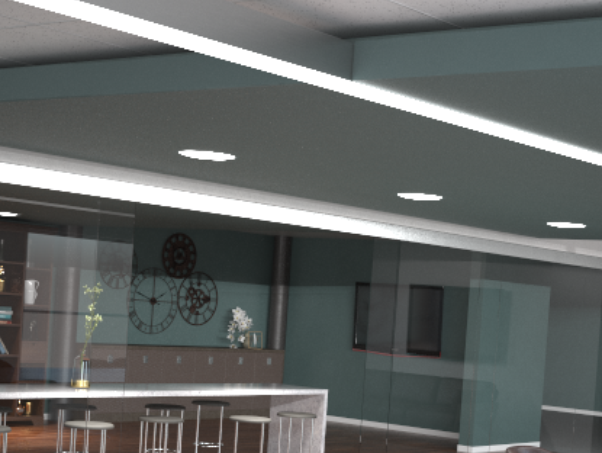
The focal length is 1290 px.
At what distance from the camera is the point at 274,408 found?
11106 mm

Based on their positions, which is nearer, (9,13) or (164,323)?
(9,13)

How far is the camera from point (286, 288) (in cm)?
1614

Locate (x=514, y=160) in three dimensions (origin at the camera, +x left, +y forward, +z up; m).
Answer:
(-0.85, 5.15, 0.27)

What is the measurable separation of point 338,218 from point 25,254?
2.33 metres

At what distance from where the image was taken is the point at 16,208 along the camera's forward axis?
6482 mm

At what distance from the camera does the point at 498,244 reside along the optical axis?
31.4 feet

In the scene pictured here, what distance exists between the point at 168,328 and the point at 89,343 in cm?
827

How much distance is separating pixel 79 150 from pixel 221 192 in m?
1.34

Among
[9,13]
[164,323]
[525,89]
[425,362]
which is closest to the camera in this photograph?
[525,89]

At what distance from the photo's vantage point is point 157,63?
423cm

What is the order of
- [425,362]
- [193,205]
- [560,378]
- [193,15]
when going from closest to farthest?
[193,15] < [193,205] < [425,362] < [560,378]

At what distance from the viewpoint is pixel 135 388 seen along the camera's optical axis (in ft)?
31.3

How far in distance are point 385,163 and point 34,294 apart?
79.0 inches

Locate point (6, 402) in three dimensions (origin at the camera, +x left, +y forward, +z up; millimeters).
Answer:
(1428, 6432, -866)

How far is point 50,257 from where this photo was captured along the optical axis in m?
6.62

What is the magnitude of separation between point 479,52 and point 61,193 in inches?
145

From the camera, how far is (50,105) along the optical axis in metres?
4.73

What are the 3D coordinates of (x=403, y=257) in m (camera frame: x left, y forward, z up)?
(-0.70, 8.76, -0.21)

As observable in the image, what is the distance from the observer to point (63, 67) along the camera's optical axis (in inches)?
179

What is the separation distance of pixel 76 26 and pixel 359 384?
11624mm

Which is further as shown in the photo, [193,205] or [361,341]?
[361,341]

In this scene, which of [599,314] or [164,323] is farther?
[164,323]
